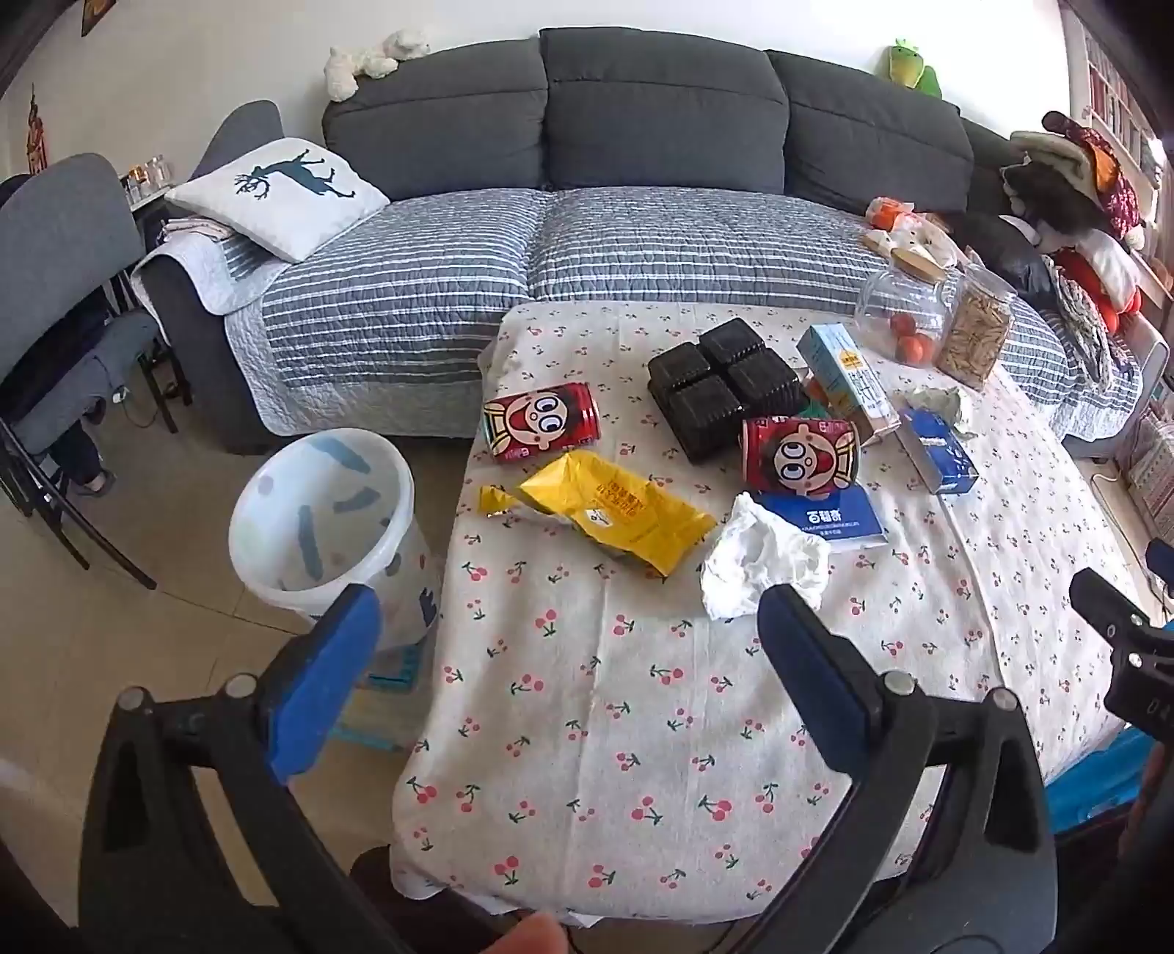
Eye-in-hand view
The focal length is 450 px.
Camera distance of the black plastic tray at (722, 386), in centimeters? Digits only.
34.0
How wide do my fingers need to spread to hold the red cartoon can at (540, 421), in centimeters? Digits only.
4.7
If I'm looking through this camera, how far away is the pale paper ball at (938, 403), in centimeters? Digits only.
34.8
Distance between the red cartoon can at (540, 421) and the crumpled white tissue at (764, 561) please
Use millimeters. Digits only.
185
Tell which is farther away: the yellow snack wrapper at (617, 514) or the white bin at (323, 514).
white bin
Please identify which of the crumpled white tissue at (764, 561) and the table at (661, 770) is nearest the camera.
table
